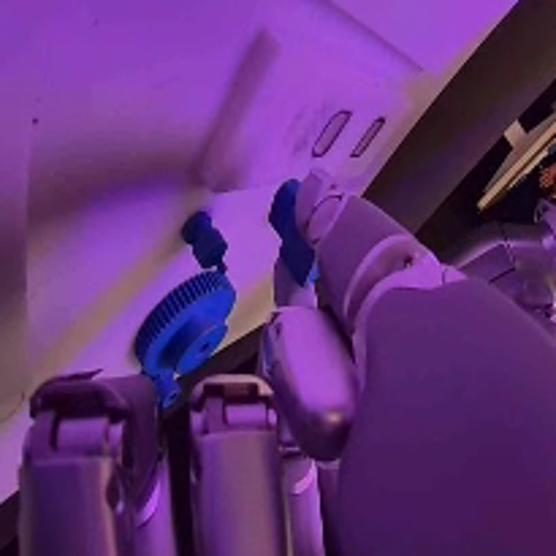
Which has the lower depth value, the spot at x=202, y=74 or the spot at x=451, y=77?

the spot at x=202, y=74

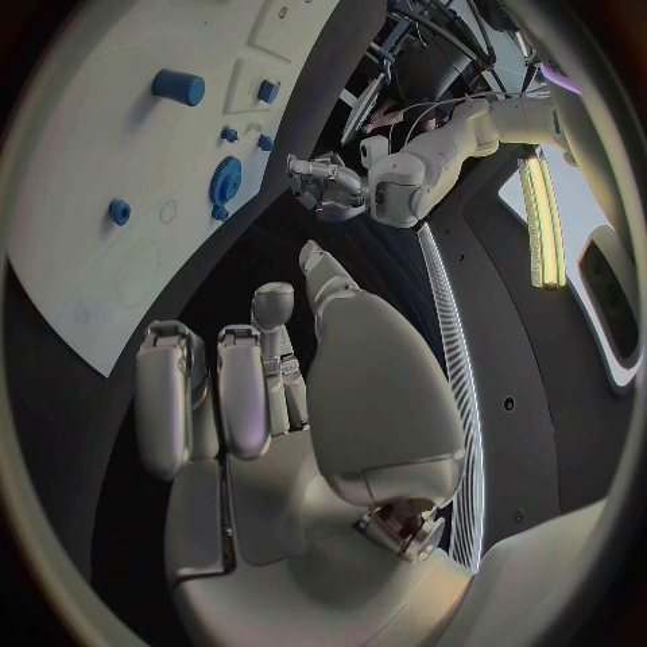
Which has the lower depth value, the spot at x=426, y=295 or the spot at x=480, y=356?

the spot at x=480, y=356

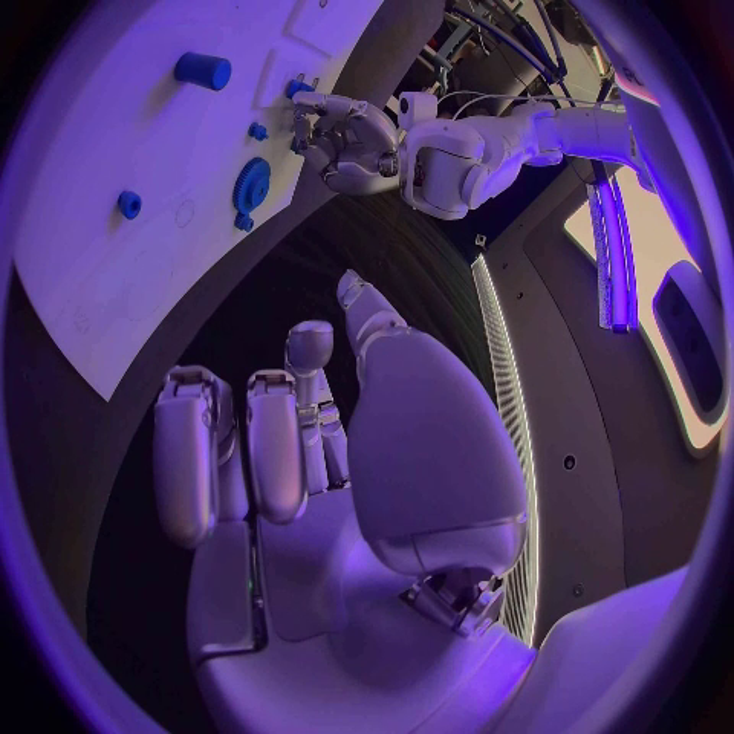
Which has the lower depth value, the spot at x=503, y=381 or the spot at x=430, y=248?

the spot at x=503, y=381

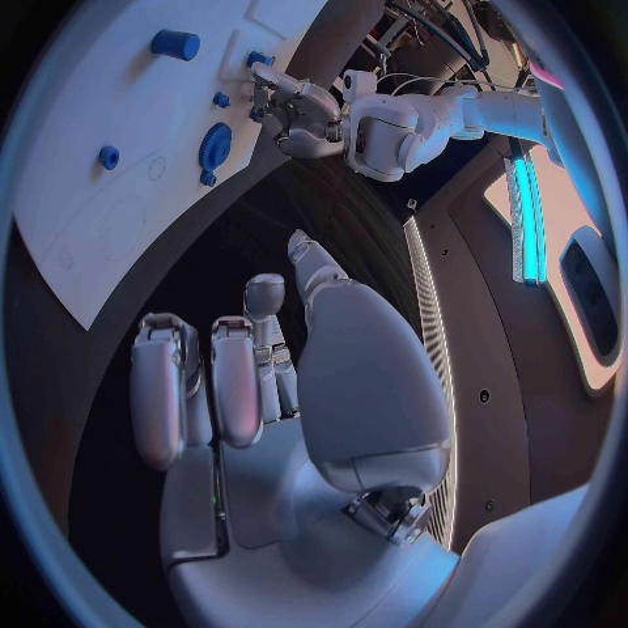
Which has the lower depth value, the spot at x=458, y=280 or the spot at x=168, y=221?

the spot at x=168, y=221

